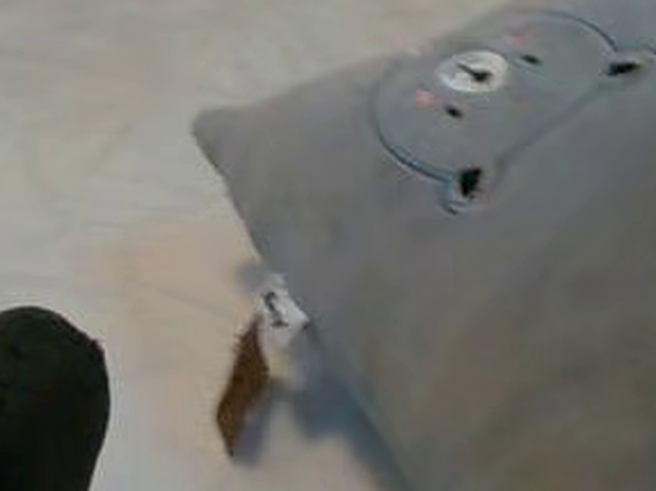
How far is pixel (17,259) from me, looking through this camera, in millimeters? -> 428 mm.
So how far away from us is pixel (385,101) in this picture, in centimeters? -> 28.4 cm.
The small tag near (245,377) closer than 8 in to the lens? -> No.
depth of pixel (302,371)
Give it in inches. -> 14.1 in.
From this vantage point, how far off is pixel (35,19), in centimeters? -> 62.4 cm.
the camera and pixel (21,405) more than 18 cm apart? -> No.
